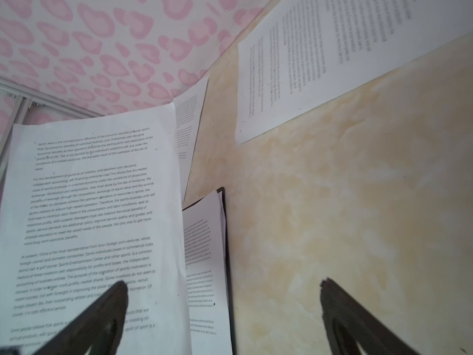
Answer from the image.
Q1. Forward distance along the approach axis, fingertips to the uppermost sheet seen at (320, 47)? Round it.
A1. approx. 0.23 m

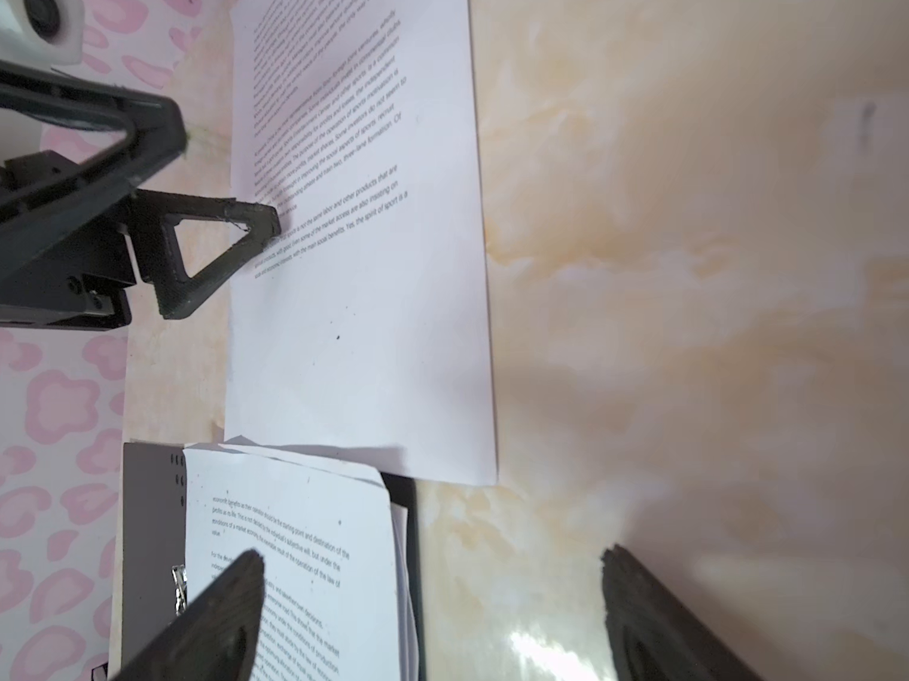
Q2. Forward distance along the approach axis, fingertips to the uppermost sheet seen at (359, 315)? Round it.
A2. approx. 0.10 m

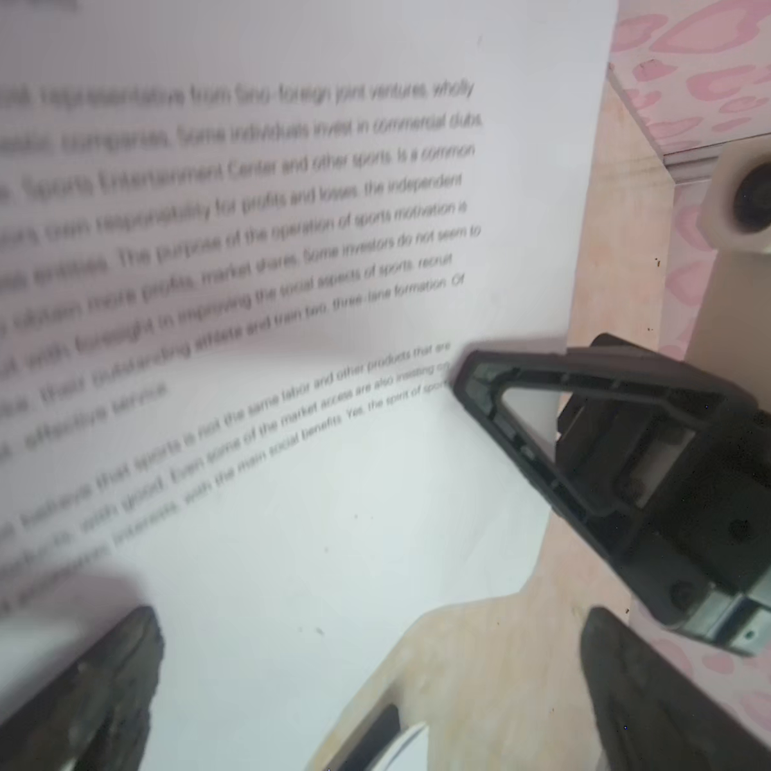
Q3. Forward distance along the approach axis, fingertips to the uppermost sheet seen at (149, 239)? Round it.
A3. approx. 0.03 m

